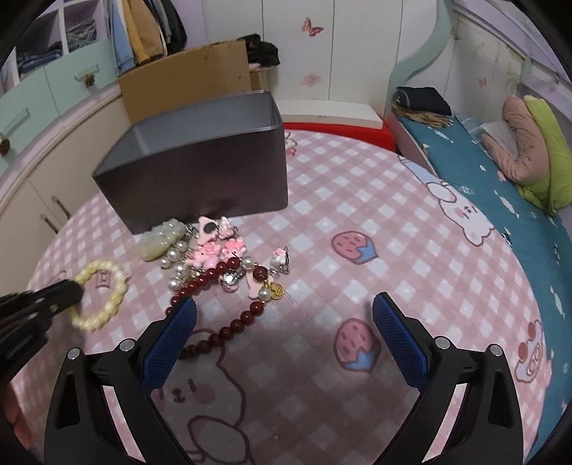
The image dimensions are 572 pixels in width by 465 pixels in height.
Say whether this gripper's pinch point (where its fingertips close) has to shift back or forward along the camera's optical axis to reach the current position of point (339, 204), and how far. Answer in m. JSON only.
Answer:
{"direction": "forward", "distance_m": 0.043}

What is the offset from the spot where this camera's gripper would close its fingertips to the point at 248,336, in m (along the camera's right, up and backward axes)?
(-0.020, -0.019, 0.014)

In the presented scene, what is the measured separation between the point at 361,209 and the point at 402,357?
121mm

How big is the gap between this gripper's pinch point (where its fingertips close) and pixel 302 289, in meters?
0.013

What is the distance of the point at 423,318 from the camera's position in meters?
0.111

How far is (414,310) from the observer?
116 millimetres

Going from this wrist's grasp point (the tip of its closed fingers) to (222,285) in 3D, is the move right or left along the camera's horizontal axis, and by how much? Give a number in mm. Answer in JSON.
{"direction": "left", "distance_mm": 37}

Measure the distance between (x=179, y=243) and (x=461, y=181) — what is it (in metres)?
0.953

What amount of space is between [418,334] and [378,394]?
49 mm

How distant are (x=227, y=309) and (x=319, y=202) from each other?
0.108 meters

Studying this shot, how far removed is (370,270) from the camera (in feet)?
0.444

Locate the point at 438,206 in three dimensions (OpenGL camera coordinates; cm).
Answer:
(14.6, 2.9, -16.7)

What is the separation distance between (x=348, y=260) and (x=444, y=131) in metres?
1.331

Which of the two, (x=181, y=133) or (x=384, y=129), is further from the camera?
(x=384, y=129)

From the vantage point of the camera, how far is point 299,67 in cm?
105.4

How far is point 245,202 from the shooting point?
0.160 m

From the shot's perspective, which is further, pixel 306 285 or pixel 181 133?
pixel 181 133

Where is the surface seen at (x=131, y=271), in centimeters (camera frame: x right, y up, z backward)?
(-11.9, -2.6, -14.4)

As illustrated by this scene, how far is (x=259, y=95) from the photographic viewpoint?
176mm

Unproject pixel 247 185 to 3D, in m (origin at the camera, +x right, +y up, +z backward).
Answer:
(-0.024, 0.036, -0.149)

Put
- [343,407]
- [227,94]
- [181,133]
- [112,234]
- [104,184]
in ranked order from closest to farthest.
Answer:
[343,407]
[104,184]
[112,234]
[181,133]
[227,94]

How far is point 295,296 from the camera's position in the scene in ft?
0.423

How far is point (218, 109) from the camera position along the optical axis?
18.1 centimetres

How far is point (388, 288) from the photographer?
0.127 meters

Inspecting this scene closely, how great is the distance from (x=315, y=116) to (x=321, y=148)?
3.218 ft

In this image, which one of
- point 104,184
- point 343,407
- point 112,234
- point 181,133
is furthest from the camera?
point 181,133

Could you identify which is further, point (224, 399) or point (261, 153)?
point (261, 153)
